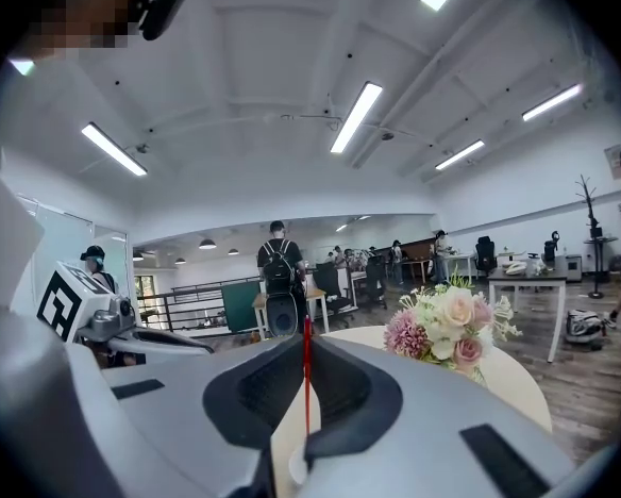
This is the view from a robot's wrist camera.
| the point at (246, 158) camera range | 2962mm. |
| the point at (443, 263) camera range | 3510mm. |
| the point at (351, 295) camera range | 2987mm. |
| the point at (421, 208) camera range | 3920mm. |
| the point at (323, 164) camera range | 3347mm. |
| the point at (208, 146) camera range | 2484mm. |
